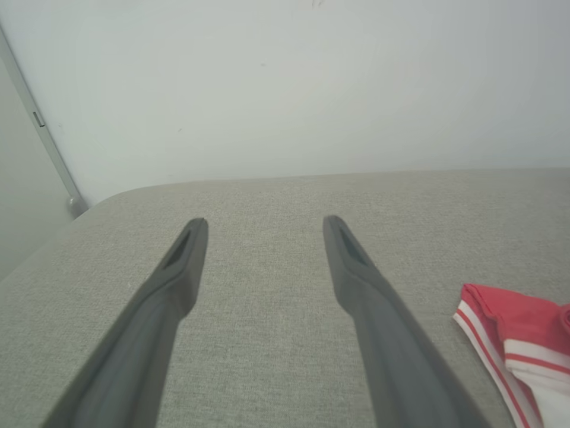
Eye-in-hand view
What distance is point (117, 24) from the camera at in centimetres? Answer in a sentence. Answer: It's about 55.5 centimeters away.
Give me the range from the camera to point (226, 188). I need it in centimetres. Tell me briefly. Answer: Roughly 47.3 centimeters.
What's the distance to point (271, 199) from the camera position in centimetres? Answer in a sentence. Answer: I'd estimate 41.4 centimeters.
Point (116, 184) or point (566, 16), farther from camera? Answer in a sentence. Answer: It's point (116, 184).
Between point (566, 16) and point (442, 112), what's the distance in centimetres? Tell me briefly. Answer: Roughly 25.0 centimeters in a straight line.
